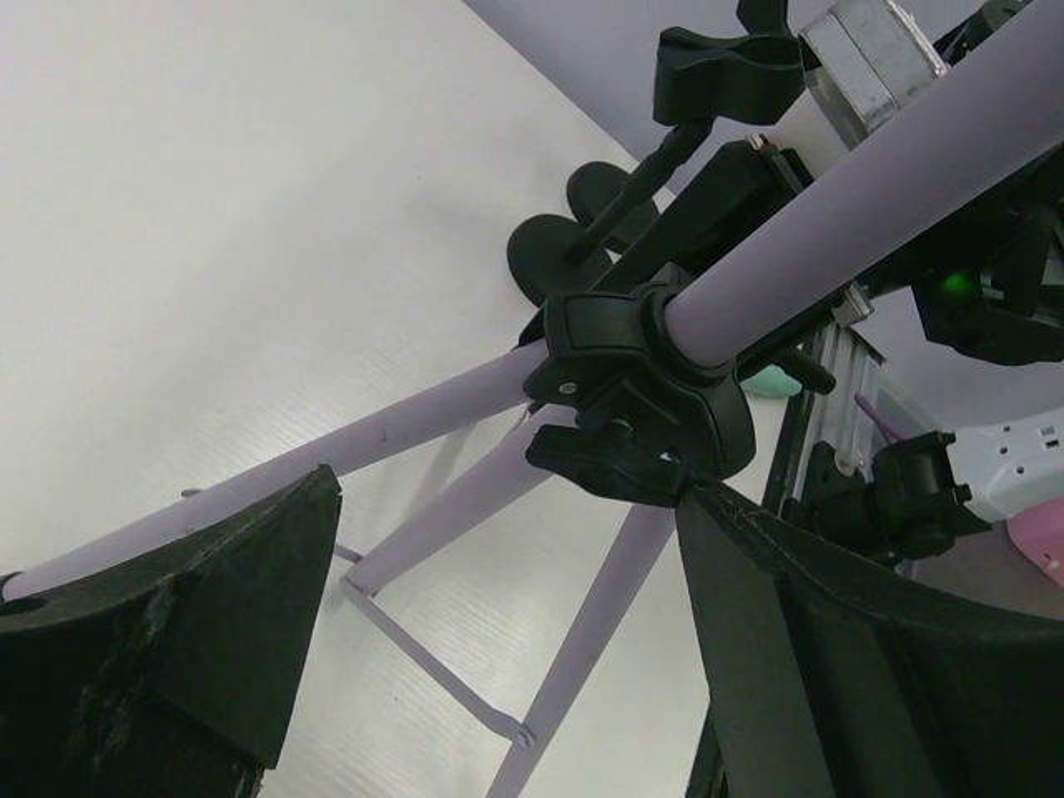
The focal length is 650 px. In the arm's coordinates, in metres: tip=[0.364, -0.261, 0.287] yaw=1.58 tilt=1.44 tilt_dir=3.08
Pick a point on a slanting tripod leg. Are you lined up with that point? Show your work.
Slanting tripod leg: at (501, 477)
Where the gripper would land if lowered vertically: (290, 668)
Gap right in the picture ≈ 0.026 m
Gap up in the picture ≈ 0.034 m
Picture right, in the arm's axes = (cos(yaw), sin(yaw)) = (cos(1.58), sin(1.58)) = (-0.009, 1.000)
Picture up, in the arm's axes = (-sin(yaw), cos(yaw)) = (-1.000, -0.009)
Move = gap right × picture right + gap up × picture up = 0.026 × (-0.009, 1.000) + 0.034 × (-1.000, -0.009) = (-0.034, 0.026) m
New position = tip + move = (0.364, -0.261) + (-0.034, 0.026) = (0.330, -0.235) m
Distance to move = √((-0.034)² + 0.026²) = 0.043 m
Lined up (within 0.02 m)? 0.043 ≥ 0.02, so no
